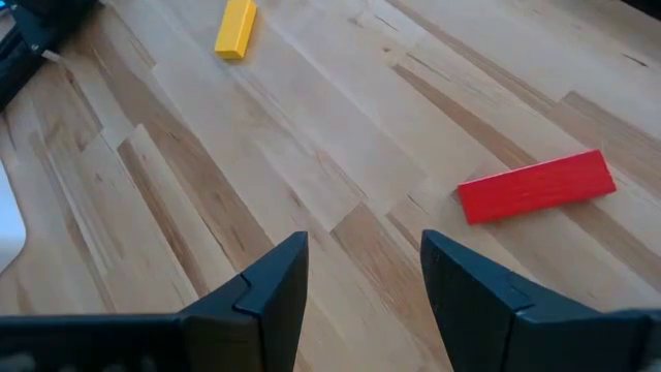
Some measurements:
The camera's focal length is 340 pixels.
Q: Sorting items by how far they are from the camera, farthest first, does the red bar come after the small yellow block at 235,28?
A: yes
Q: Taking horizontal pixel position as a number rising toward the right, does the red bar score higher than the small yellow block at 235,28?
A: yes
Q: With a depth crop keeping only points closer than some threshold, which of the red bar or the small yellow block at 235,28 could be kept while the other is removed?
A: the red bar
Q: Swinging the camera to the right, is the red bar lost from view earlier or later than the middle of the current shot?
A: later
